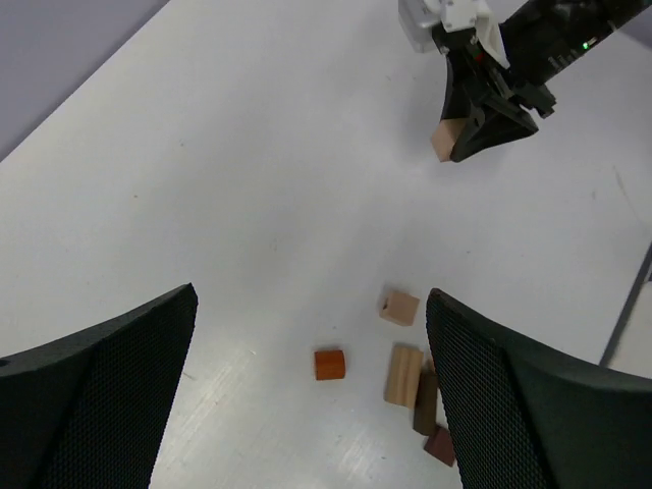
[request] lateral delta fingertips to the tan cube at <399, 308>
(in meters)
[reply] 0.084 meters right to line up with the tan cube at <399, 308>.
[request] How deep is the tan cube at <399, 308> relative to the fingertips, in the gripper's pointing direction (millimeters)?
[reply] The tan cube at <399, 308> is 139 millimeters ahead.
